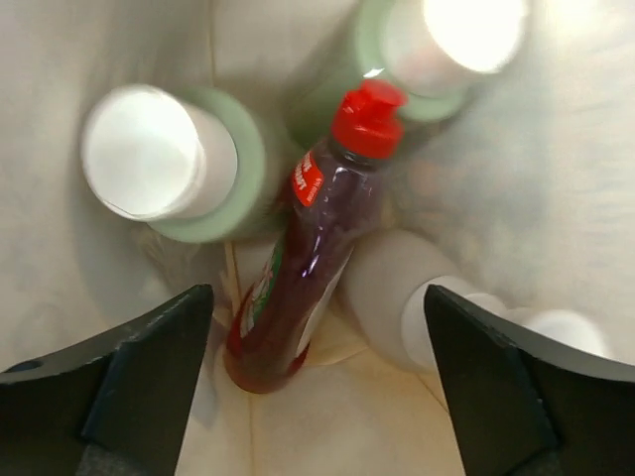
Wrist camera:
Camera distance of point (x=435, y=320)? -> 13.6 cm.
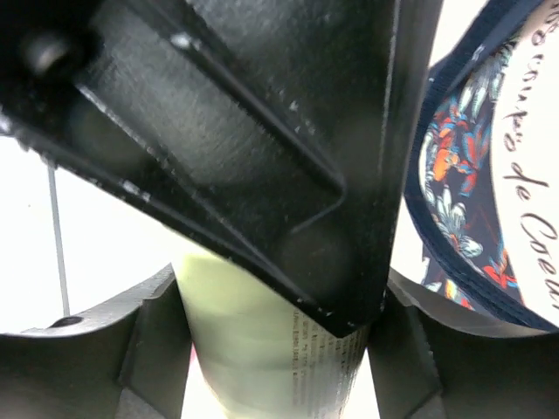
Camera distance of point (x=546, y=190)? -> 15.1 cm.
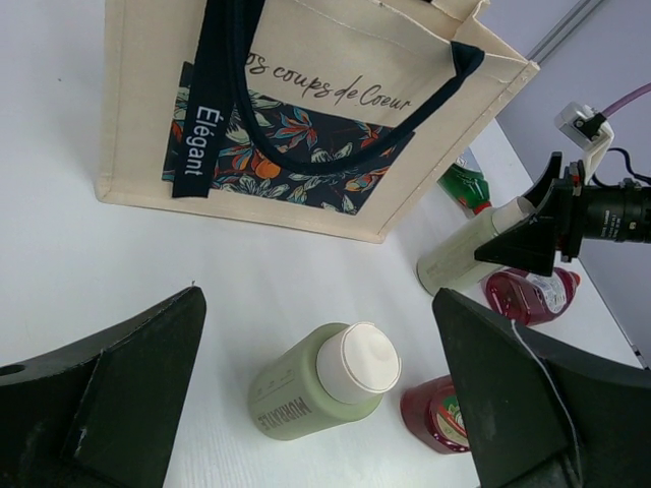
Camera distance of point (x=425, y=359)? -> 47.2 cm.
